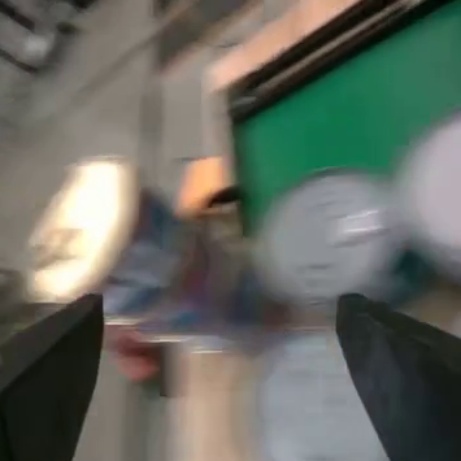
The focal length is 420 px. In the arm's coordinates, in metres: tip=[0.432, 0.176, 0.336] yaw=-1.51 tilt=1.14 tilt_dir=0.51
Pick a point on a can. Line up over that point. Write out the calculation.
Can: at (329, 240)
Spot straight below the gripper: (408, 398)
Error right in the image ≈ -0.017 m
Error up in the image ≈ 0.090 m
Image right, in the arm's axes = (cos(yaw), sin(yaw)) = (cos(-1.51), sin(-1.51)) = (0.061, -0.998)
Image up, in the arm's axes = (-sin(yaw), cos(yaw)) = (0.998, 0.061)
Move = error right × image right + error up × image up = -0.017 × (0.061, -0.998) + 0.090 × (0.998, 0.061) = (0.089, 0.022) m
Goal = tip + move = (0.432, 0.176) + (0.089, 0.022) = (0.521, 0.198) m
Distance to move = √(0.089² + 0.022²) = 0.092 m
Already lined up (within 0.02 m)? 0.092 ≥ 0.02, so no
